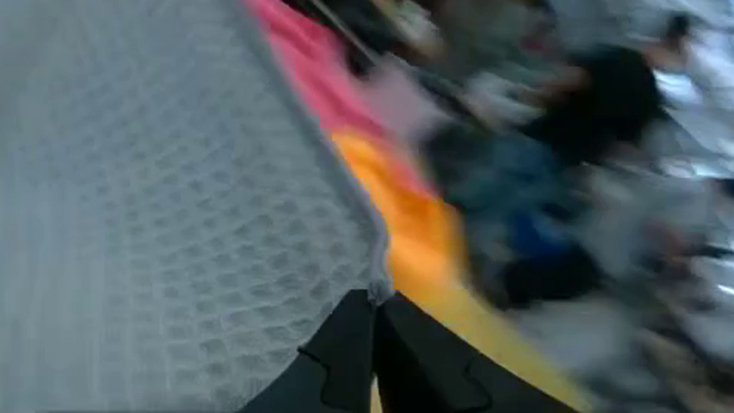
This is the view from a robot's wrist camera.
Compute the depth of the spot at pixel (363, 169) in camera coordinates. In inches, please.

approx. 17.4 inches

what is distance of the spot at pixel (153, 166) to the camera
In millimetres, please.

approx. 198 millimetres

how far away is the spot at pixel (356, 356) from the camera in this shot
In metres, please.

approx. 0.073 metres

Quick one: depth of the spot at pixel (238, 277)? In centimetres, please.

approx. 16.8 centimetres

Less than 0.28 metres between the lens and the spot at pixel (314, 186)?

yes

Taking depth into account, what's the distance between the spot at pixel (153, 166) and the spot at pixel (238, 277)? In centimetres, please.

approx. 6.7 centimetres

